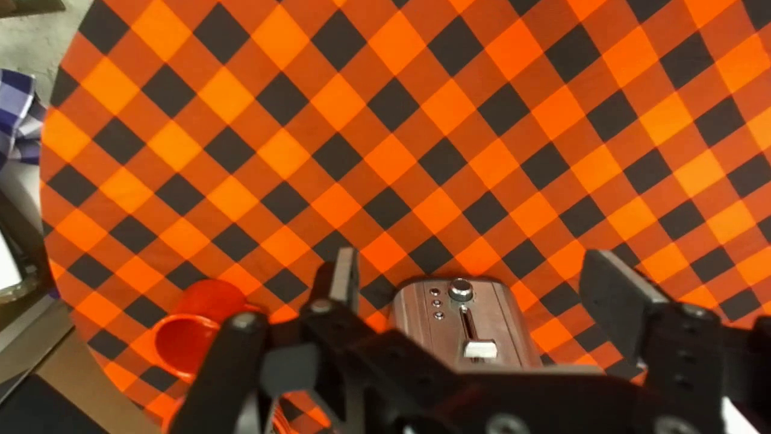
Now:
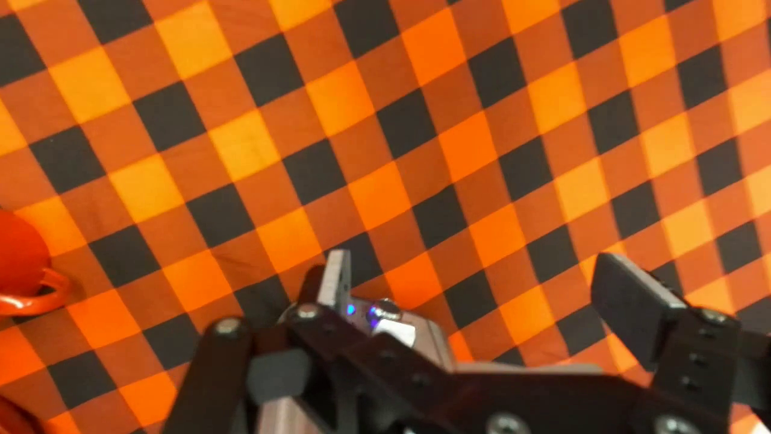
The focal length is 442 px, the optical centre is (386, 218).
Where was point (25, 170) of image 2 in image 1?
[215, 254]
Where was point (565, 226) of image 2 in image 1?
[585, 199]
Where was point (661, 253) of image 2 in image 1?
[674, 198]
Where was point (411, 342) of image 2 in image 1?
[480, 314]
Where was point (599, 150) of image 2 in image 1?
[602, 138]
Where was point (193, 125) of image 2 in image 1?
[301, 203]
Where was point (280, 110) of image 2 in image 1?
[354, 178]
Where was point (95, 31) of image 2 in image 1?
[226, 165]
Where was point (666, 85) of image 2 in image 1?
[652, 73]
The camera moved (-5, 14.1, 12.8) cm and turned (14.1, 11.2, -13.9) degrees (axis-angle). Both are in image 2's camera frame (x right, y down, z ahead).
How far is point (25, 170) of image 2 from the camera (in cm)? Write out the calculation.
Match in image 1: (215, 254)
Lens distortion: small
Corrected for the turn = (215, 254) rotated by (-14.1, -11.2, 13.9) degrees = (78, 316)
Parallax in y = 316 - 170 = 146 px
Pixels from centre = 316 - 218 = 98 px
Depth = (focal length · move down - pixels from centre · move ahead) / parallax = (442 · 14.1 - 98 · 12.8) / 146 = (6232.2 - 1254.4) / 146 = 4977.8 / 146 = 34.1 cm
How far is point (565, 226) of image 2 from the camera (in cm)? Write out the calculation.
Match in image 1: (585, 199)
Lens distortion: small
Corrected for the turn = (585, 199) rotated by (-14.1, -11.2, 13.9) degrees = (479, 343)
Parallax in y = 343 - 226 = 117 px
Pixels from centre = 343 - 218 = 125 px
Depth = (focal length · move down - pixels from centre · move ahead) / parallax = (442 · 14.1 - 125 · 12.8) / 117 = (6232.2 - 1600) / 117 = 4632.2 / 117 = 39.6 cm
